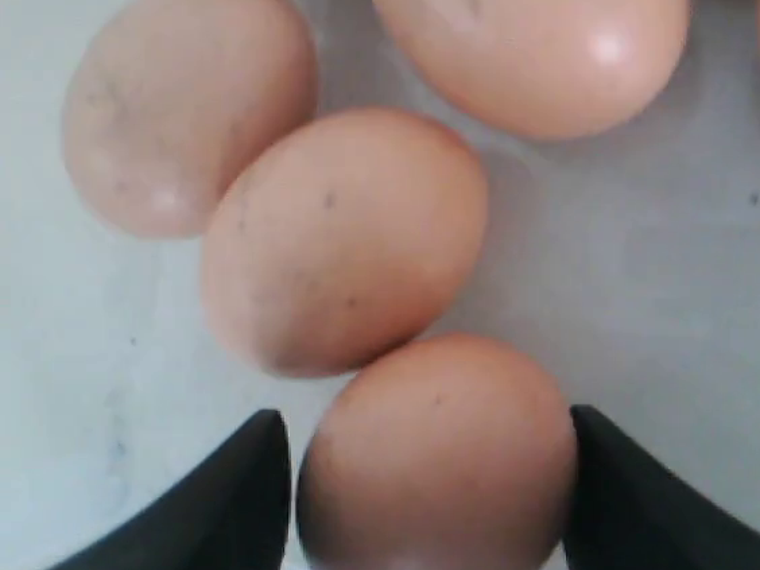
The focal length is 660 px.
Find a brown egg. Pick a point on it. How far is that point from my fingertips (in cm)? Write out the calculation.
Where the fingertips would meet: at (426, 456), depth ~ 12.0 cm
Brown egg: at (438, 469), depth ~ 9.2 cm
Ahead = object depth - fingertip depth = 9.2 - 12.0 = -2.8 cm
Right of the fingertips ~ 0.2 cm
Down from the fingertips ~ -0.6 cm
Total distance = sqrt(ahead**2 + right**2 + down**2) = sqrt((-2.8)**2 + 0.2**2 + (-0.6)**2) = 2.9 cm
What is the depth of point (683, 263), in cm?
12.3
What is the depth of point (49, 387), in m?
0.202
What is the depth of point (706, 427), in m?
0.123
